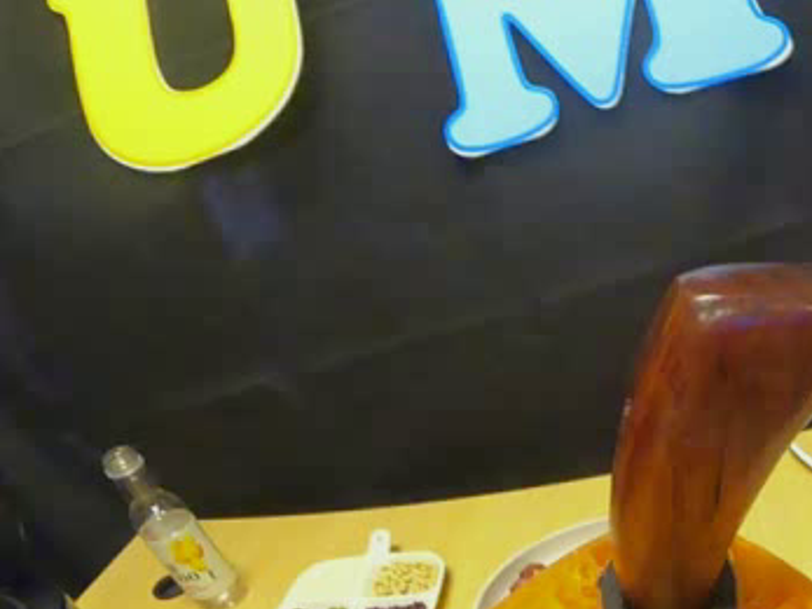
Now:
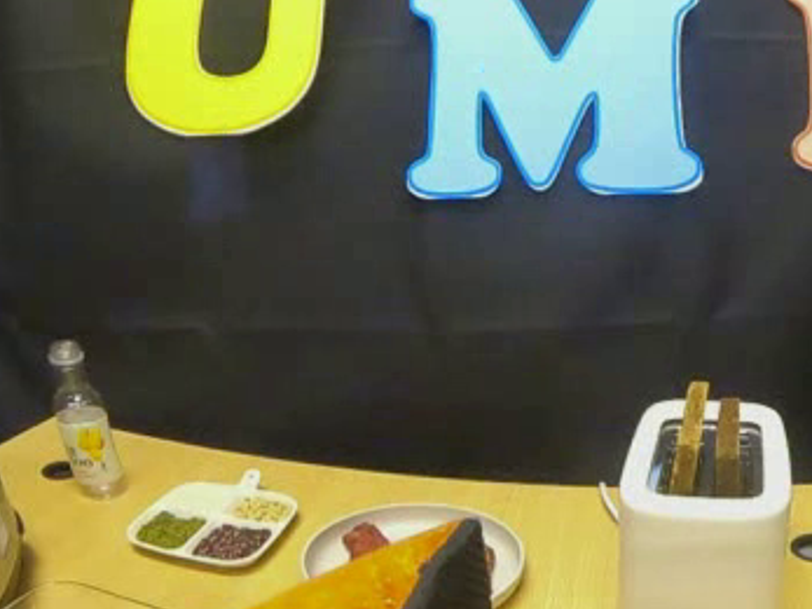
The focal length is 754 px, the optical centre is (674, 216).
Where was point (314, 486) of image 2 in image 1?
[455, 529]
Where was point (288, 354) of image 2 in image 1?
[380, 377]
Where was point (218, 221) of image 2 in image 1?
[249, 254]
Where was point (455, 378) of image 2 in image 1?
[584, 350]
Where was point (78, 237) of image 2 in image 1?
[92, 314]
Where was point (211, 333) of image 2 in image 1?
[281, 379]
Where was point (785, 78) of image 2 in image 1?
out of view
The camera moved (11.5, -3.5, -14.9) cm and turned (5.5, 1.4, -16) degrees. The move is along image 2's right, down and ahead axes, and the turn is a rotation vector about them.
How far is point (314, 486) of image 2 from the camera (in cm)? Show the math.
Match in image 1: (455, 529)
Lens distortion: too large to triangulate
Depth by eye ≈ 72.8 cm
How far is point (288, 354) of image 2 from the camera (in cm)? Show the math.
Match in image 1: (380, 377)
Lens distortion: too large to triangulate
Depth by eye ≈ 87.4 cm
